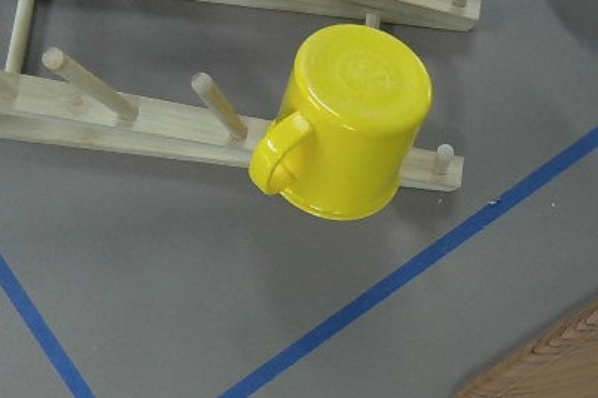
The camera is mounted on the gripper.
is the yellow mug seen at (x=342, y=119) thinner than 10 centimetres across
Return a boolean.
true
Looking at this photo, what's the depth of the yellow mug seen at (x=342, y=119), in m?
0.301 metres
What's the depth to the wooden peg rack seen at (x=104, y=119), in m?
0.352 metres
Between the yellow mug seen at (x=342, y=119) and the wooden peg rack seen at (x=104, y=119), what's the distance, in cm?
13.3 centimetres
